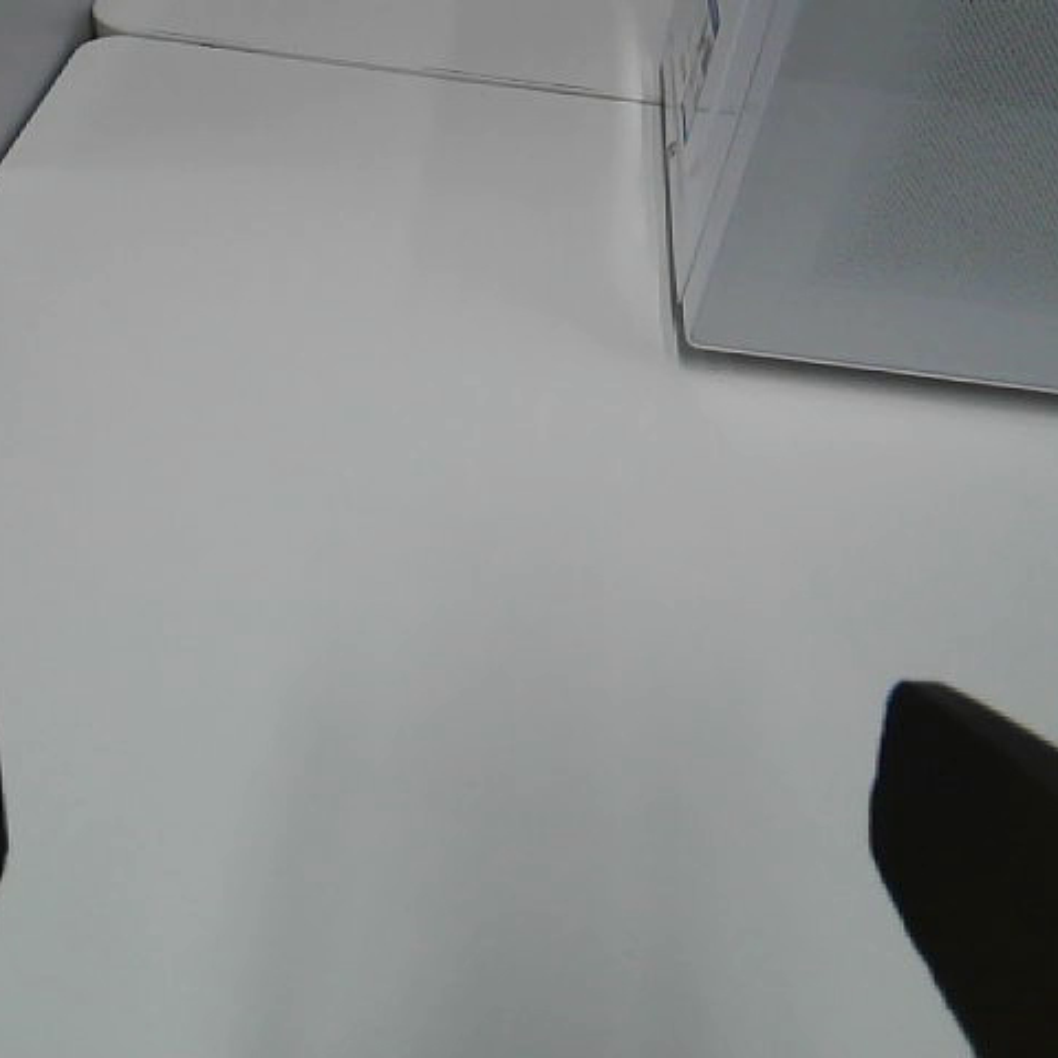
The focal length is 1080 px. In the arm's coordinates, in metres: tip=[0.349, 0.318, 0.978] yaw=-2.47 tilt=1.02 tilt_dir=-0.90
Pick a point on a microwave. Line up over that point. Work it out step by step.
Microwave: pixel (931, 199)
Going straight down, the gripper lands: below the picture
Gap right in the picture ≈ 0.212 m
Gap up in the picture ≈ 0.328 m
Picture right, in the arm's axes = (cos(yaw), sin(yaw)) = (cos(-2.47), sin(-2.47)) = (-0.783, -0.622)
Picture up, in the arm's axes = (-sin(yaw), cos(yaw)) = (0.622, -0.783)
Move = gap right · picture right + gap up · picture up = 0.212 · (-0.783, -0.622) + 0.328 · (0.622, -0.783) = (0.038, -0.389) m
New position = tip + move = (0.349, 0.318) + (0.038, -0.389) = (0.387, -0.071) m
Length of the move = √(0.038² + (-0.389)²) = 0.391 m
Already lined up (within 0.02 m)? 0.391 ≥ 0.02, so no
